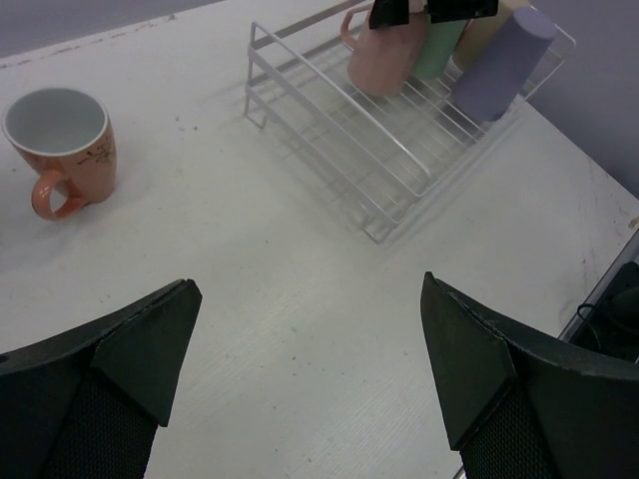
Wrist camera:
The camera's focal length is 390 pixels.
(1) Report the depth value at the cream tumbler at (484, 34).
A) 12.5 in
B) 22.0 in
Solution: B) 22.0 in
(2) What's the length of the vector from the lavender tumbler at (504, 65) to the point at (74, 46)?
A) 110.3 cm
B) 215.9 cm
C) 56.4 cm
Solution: C) 56.4 cm
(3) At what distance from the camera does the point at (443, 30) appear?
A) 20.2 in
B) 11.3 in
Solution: A) 20.2 in
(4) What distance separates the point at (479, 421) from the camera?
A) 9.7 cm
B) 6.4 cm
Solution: A) 9.7 cm
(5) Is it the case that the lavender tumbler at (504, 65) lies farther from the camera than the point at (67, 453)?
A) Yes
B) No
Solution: A) Yes
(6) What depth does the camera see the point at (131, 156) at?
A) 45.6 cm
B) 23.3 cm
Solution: A) 45.6 cm
